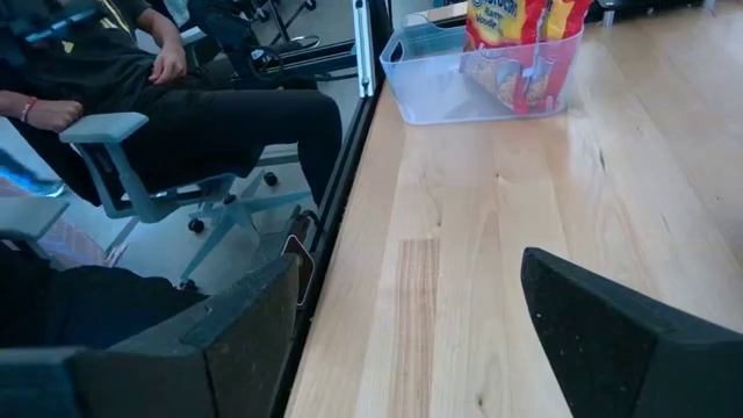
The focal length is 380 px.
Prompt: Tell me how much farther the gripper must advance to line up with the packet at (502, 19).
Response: Approximately 32.1 cm.

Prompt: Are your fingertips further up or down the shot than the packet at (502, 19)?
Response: The fingertips are further down in the shot.

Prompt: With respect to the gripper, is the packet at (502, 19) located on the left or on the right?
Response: Right, as far as I can tell.

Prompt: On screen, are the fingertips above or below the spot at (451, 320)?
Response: In the shot, the fingertips are above the spot at (451, 320).

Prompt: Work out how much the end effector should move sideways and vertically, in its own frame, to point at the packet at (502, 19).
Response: Move the gripper 12.2 cm right and 10.4 cm up.

